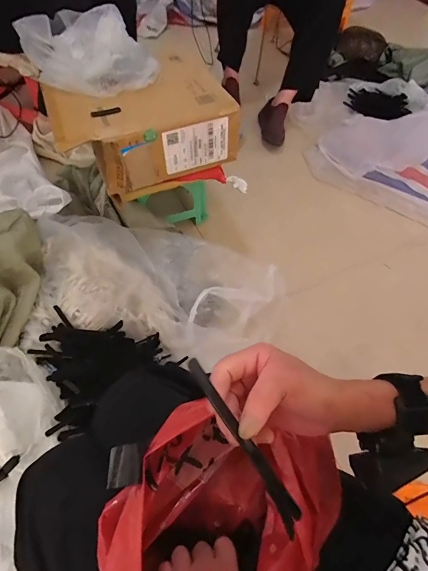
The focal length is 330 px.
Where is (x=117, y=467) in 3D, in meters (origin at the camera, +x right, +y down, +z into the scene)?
(-0.072, 0.135, 0.247)

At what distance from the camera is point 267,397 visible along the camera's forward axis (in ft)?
0.807

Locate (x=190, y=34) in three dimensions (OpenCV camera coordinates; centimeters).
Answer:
(-10.3, -110.7, 141.6)

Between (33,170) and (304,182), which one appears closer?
(33,170)

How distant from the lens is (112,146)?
0.659 metres

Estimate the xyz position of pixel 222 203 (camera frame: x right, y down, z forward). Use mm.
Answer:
(27, -274, 1090)

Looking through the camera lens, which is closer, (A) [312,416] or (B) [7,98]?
(A) [312,416]

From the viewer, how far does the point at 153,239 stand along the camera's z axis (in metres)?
0.804

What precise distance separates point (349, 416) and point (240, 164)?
41.61 inches

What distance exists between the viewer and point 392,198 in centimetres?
113.0

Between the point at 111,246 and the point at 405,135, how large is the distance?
1.162 metres

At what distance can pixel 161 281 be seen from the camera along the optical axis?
0.757 meters

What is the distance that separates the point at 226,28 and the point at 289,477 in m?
1.474

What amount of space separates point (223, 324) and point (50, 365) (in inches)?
15.41

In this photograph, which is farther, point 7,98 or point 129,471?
point 7,98

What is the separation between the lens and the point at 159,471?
27.5cm

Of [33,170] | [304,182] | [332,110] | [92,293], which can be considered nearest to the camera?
[92,293]

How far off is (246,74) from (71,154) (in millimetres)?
923

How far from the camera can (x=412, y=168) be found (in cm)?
119.7

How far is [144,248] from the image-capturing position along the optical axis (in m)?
0.799

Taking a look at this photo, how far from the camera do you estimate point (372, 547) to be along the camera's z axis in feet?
1.291

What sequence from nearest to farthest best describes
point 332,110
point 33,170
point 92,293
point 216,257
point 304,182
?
1. point 92,293
2. point 216,257
3. point 33,170
4. point 304,182
5. point 332,110

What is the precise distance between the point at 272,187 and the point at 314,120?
18.76 inches
